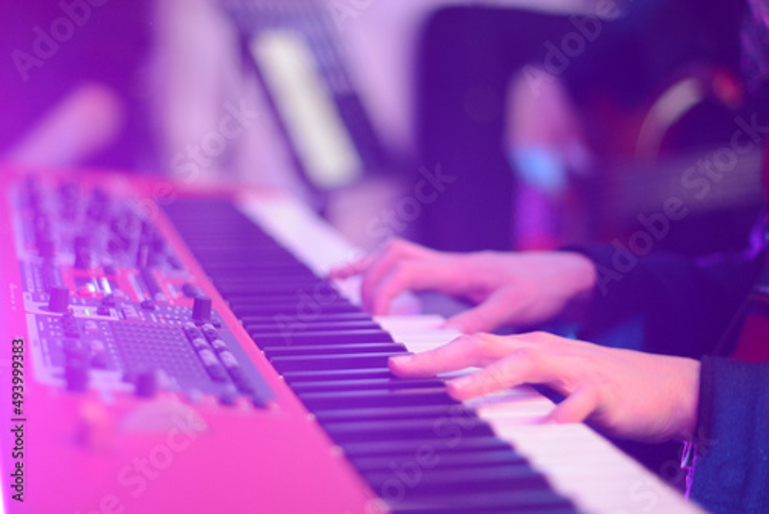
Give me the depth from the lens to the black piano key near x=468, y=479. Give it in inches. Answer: Roughly 26.9 in.
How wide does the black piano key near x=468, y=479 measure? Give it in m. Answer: Roughly 0.011 m.
